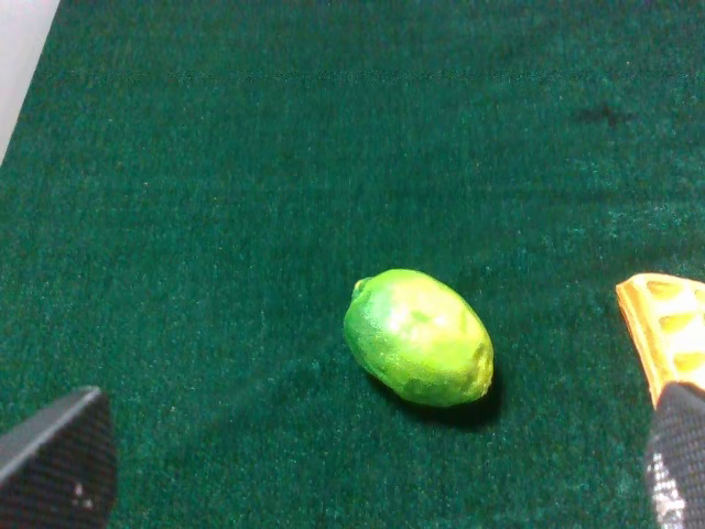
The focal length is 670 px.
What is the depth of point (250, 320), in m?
0.402
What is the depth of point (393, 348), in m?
0.333
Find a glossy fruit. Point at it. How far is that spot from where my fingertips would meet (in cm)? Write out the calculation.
Where the fingertips would meet: pixel (377, 431), depth ≈ 12.4 cm
Glossy fruit: pixel (412, 331), depth ≈ 33.3 cm
Forward = object depth − fingertip depth = 33.3 − 12.4 = 20.9 cm
Right of the fingertips ≈ 2.3 cm
Down from the fingertips ≈ 0.1 cm
Distance = √(forward² + right² + down²) = √(20.9² + 2.3² + 0.1²) = 21.0 cm
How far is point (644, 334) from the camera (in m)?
0.369
